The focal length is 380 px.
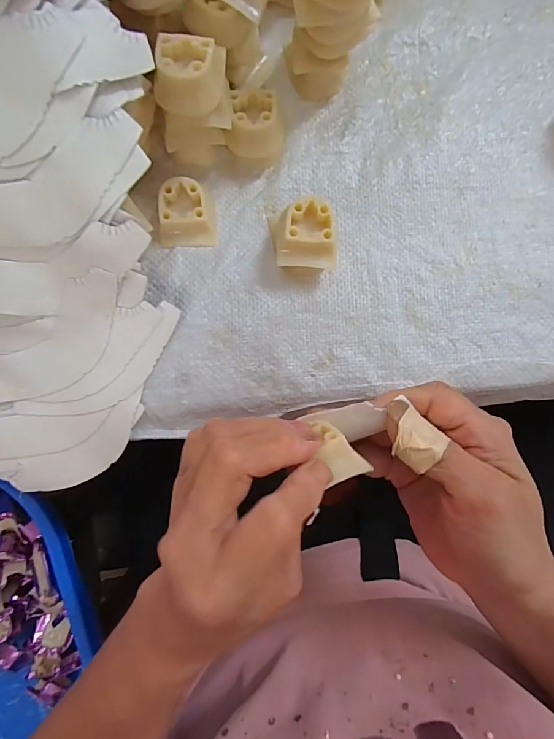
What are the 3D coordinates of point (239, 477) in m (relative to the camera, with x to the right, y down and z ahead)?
(-0.014, 0.042, 0.147)

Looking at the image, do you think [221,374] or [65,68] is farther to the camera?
[221,374]

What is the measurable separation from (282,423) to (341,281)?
130mm

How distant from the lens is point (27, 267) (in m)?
0.218

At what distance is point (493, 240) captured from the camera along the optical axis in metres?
0.271

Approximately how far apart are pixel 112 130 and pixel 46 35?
4.3 centimetres

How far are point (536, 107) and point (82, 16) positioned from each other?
30.1cm

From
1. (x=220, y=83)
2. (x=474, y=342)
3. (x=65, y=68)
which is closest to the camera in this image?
(x=65, y=68)

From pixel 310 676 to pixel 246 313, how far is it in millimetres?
227

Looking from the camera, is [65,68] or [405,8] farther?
[405,8]

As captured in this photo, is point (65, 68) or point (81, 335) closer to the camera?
point (65, 68)

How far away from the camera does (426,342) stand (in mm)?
264

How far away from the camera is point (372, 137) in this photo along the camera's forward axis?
0.900 feet

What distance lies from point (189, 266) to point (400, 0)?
25.6 cm

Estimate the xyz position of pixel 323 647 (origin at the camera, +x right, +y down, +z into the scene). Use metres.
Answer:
(0.030, 0.177, 0.244)

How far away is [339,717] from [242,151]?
1.111 feet

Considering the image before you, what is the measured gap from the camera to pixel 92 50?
18.0 centimetres

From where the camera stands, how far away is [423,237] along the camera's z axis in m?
0.271

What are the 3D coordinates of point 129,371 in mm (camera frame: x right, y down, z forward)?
(-94, 1, 245)

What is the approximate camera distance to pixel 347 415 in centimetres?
18.6

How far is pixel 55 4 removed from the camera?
0.572 feet

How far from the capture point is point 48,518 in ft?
1.098

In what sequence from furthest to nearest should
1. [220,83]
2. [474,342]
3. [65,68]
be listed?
[474,342], [220,83], [65,68]
